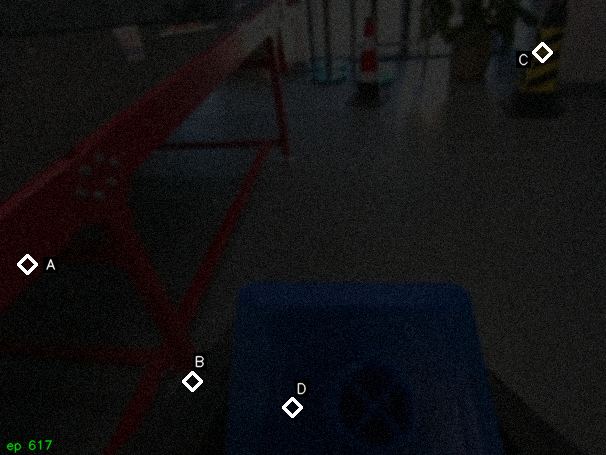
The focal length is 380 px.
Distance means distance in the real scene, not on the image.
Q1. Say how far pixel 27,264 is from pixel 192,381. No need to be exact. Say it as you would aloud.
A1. Six hundred five millimetres

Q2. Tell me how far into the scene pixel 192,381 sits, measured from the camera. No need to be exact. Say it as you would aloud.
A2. Sixty-seven millimetres

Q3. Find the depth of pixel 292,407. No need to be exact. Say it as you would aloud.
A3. Sixty-one millimetres

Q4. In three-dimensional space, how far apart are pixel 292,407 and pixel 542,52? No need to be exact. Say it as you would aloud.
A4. Two thousand nine hundred thirty-five millimetres

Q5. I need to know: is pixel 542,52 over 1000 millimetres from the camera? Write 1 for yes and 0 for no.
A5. 1

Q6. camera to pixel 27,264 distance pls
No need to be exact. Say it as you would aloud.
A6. Five hundred thirty-nine millimetres

